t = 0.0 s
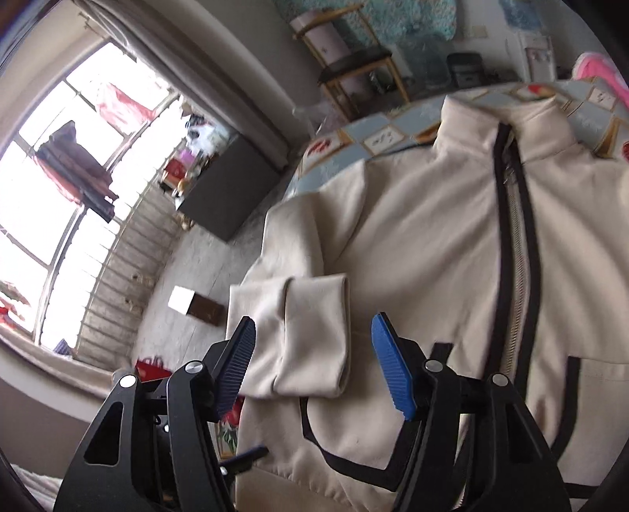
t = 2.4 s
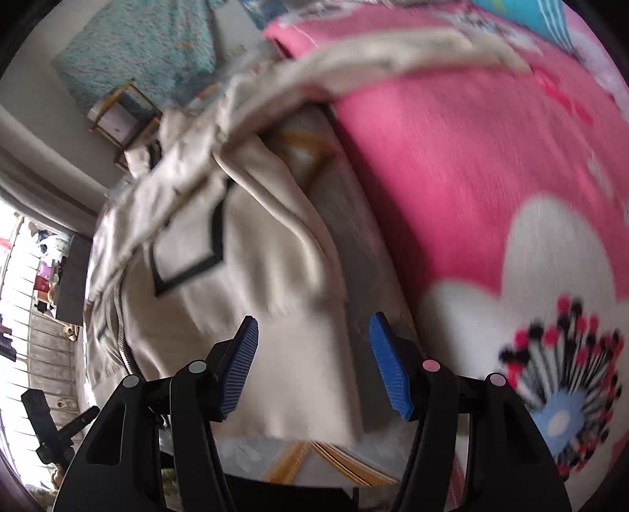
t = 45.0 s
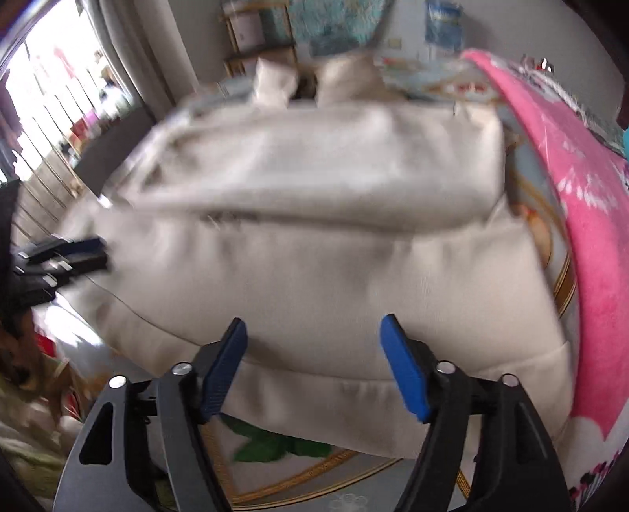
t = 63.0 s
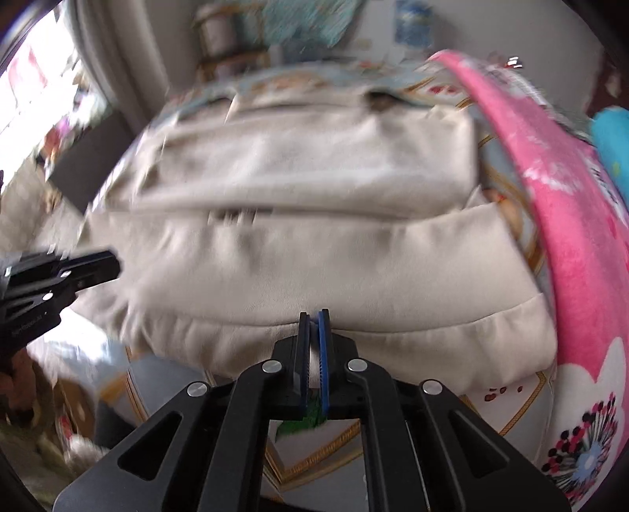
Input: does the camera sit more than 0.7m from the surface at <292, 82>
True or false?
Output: False
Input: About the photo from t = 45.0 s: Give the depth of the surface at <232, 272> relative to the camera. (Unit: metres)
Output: 0.15m
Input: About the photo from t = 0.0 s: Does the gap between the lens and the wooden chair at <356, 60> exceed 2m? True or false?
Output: False
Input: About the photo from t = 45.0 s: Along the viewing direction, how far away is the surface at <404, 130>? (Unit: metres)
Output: 0.20m
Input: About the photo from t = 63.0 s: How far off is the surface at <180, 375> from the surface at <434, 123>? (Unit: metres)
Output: 0.38m
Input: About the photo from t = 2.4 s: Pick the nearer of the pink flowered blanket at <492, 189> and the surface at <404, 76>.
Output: The pink flowered blanket at <492, 189>
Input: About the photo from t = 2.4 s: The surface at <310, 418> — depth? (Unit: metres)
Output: 0.14m
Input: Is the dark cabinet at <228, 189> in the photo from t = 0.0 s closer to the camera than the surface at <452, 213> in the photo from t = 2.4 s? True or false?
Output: False
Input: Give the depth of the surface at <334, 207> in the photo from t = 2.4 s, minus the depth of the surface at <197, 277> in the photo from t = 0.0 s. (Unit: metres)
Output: -1.41m
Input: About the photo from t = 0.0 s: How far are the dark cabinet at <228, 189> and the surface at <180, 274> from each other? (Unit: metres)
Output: 0.96m
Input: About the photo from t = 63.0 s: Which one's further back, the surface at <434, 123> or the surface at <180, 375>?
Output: The surface at <434, 123>
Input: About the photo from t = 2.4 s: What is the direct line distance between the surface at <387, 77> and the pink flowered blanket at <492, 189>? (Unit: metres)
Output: 0.16m
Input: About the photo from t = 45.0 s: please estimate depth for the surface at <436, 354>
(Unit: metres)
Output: 0.11m
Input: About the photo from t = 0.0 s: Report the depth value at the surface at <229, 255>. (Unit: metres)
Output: 1.46m
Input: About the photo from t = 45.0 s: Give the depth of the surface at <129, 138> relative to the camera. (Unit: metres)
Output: 0.98m
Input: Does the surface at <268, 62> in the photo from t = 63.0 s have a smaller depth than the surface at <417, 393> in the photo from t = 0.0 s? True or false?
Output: False
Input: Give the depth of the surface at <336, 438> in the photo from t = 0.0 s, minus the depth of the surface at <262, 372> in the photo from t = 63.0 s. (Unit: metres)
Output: 0.11m
